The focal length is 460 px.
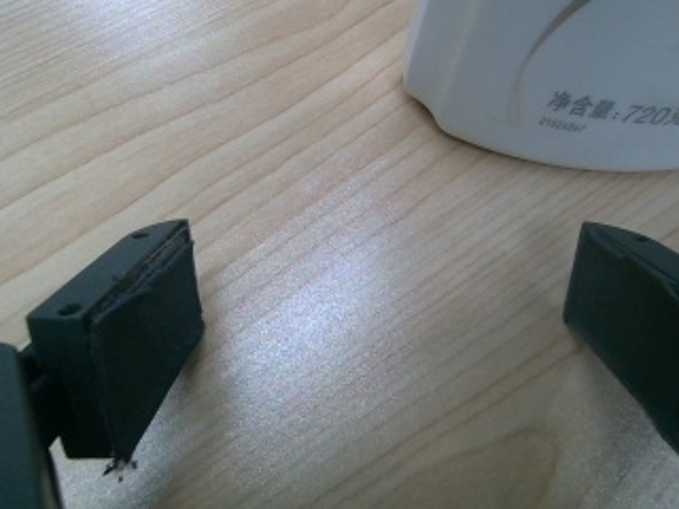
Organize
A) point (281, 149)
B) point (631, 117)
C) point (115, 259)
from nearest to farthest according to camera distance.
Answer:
point (115, 259)
point (631, 117)
point (281, 149)

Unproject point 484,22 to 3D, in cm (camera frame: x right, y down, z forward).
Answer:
(2.9, -4.6, 8.9)

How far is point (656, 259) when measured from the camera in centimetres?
7.0

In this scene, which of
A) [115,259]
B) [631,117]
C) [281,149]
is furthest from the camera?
[281,149]

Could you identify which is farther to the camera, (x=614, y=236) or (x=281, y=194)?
(x=281, y=194)

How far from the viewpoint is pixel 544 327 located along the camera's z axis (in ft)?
0.330

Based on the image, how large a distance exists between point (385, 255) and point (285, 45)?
0.073 metres

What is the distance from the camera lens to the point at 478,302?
0.338 ft

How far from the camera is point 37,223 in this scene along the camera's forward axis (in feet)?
0.367

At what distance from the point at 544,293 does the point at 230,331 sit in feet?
0.233

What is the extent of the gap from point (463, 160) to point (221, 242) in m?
0.065

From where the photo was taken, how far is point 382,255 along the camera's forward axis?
108mm

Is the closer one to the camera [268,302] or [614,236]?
[614,236]

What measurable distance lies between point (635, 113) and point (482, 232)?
0.040m

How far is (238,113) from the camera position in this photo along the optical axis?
4.95 inches

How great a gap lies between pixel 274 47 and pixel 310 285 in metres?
0.076

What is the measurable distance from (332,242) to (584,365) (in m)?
0.062

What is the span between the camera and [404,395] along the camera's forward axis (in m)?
0.095

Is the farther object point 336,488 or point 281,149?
point 281,149

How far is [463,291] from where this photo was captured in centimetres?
10.4

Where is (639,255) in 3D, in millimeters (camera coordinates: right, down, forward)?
(47, 0, 70)

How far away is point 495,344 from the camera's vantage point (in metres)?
0.099

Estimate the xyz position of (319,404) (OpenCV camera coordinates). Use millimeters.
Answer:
(-4, 31, 94)
